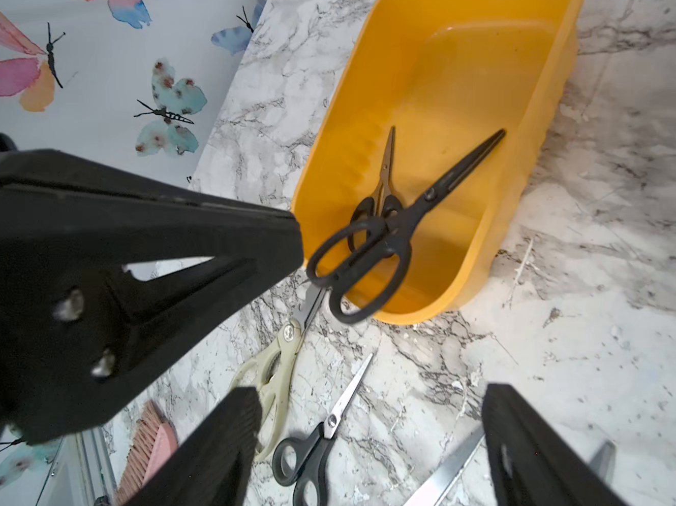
Input: Left or right of the claw is the smaller dark-handled scissors at (312, 447)?
Output: Left.
Input: Figure out if the end effector must move up or down in its own image frame to point at the smaller dark-handled scissors at (312, 447).
Output: Down.
Input: how far do I still have to push forward to be even with the smaller dark-handled scissors at (312, 447)
Output: 4.2 inches.
